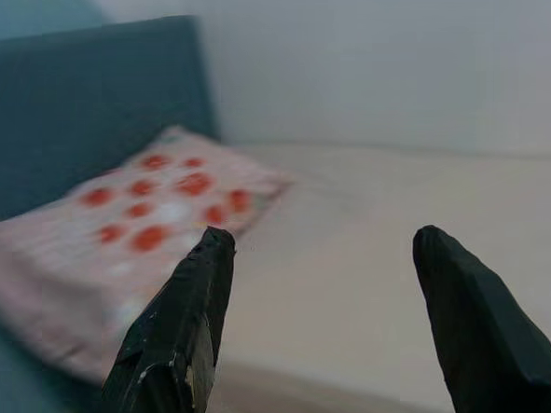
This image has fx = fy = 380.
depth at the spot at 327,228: 854 mm
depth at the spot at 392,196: 929 mm
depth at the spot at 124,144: 961 mm
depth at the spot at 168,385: 63 mm
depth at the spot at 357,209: 900 mm
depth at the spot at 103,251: 683 mm
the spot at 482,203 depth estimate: 863 mm
